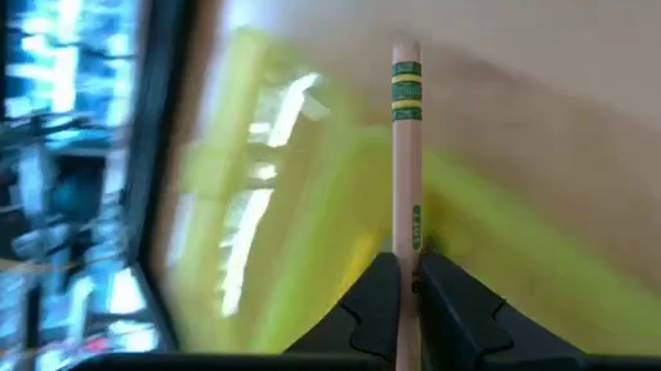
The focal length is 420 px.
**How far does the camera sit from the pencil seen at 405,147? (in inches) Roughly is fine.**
4

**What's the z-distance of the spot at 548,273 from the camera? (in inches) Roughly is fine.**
5

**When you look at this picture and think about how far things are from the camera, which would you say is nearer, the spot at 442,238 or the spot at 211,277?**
spot at 442,238

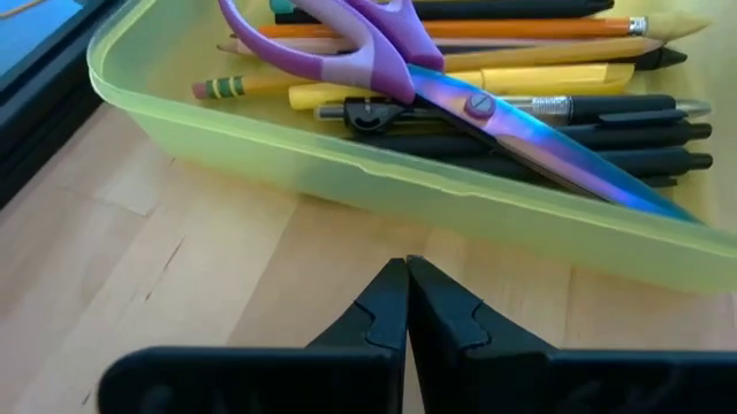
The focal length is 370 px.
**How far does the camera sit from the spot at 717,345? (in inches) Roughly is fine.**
4

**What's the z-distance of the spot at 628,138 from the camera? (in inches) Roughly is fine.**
5

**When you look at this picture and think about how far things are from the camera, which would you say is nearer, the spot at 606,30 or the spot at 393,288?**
spot at 393,288

